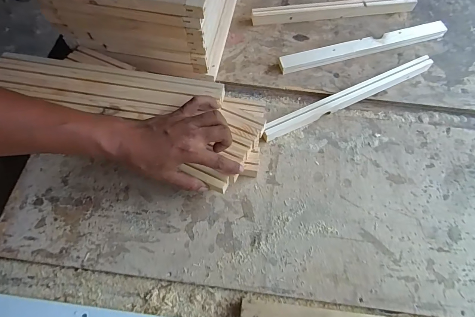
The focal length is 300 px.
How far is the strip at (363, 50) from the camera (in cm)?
58.5
